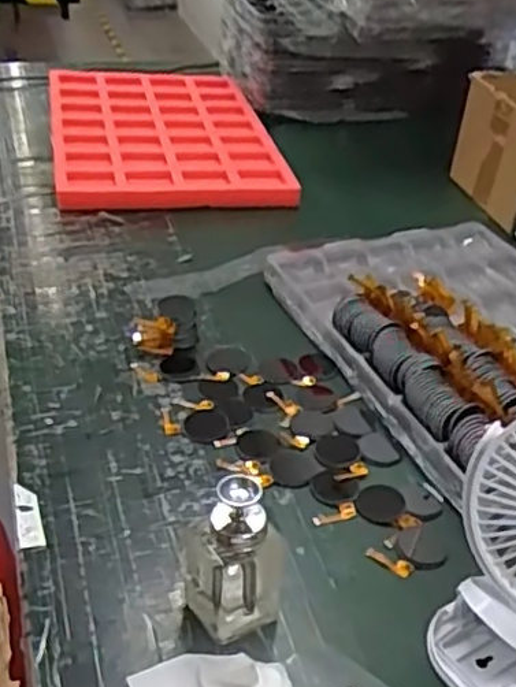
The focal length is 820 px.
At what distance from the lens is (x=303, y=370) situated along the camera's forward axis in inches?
33.27

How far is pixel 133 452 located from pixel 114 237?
1.469 feet

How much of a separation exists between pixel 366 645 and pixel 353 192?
35.65 inches

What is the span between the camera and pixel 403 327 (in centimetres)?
82.9

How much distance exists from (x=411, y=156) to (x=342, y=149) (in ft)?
0.413

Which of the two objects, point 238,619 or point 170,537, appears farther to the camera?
point 170,537

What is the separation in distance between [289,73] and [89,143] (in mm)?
403

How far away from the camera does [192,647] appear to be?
54.1 cm

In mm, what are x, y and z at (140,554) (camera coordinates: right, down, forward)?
(-91, 163, 617)

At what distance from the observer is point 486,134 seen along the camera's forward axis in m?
1.231

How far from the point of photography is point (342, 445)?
0.746 metres

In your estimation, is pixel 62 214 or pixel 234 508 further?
pixel 62 214

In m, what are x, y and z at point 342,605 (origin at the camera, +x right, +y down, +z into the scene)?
(0.063, 0.194, 0.588)

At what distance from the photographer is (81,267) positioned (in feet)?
3.365

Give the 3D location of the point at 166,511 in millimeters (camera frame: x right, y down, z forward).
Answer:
(-75, 137, 660)

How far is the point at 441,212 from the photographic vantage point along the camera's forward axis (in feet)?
4.196

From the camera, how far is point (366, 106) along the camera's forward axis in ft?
5.356

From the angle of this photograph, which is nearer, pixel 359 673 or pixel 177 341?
pixel 359 673

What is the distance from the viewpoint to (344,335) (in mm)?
849

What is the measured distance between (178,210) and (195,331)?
14.71 inches

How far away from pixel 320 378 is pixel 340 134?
77.4 centimetres

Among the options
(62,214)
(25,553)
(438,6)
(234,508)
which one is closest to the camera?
(234,508)

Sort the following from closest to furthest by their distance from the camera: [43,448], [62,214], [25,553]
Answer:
[25,553], [43,448], [62,214]
